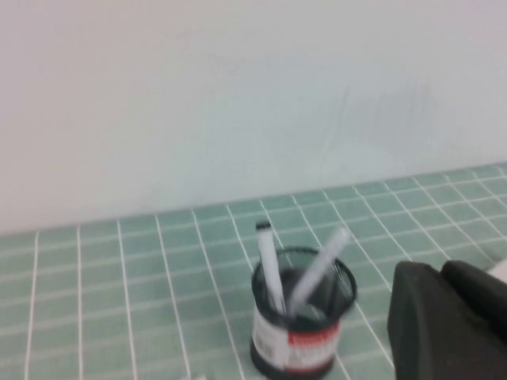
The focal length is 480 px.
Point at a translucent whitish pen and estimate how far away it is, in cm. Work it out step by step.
Position in the image: (264, 233)
Endpoints: (262, 223), (278, 311)
Span in the image = √((278 - 262)² + (311 - 223)²) = 89 px
True span ≈ 7.4 cm
Depth = focal length · true span / span in the image = 480 · 7.4 / 89 = 39.9 cm
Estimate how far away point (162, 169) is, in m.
0.608
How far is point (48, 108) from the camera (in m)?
0.521
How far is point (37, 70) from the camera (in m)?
0.493
